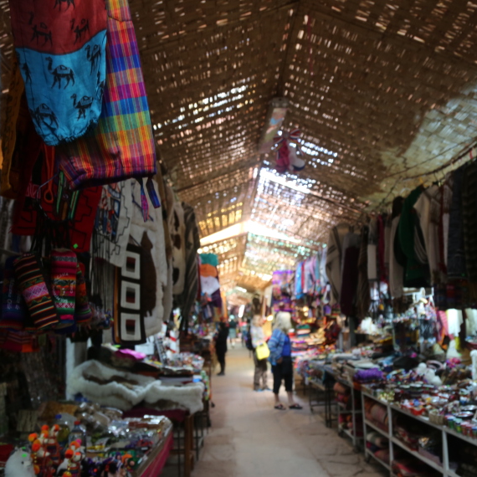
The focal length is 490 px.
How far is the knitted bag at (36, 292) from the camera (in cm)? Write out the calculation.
Endpoints: (22, 254), (47, 328)
Physical size ≈ 28.4 cm
Size in the image = √((47 − 22)² + (328 − 254)²) = 78 px
Depth = focal length × physical size / size in the image = 490 × 28.4 / 78 = 178.4 cm
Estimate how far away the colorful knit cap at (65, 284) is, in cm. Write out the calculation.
Endpoints: (63, 248), (66, 328)
Physical size ≈ 30.6 cm
Size in the image = √((66 − 63)² + (328 − 248)²) = 80 px
Depth = focal length × physical size / size in the image = 490 × 30.6 / 80 = 187.4 cm
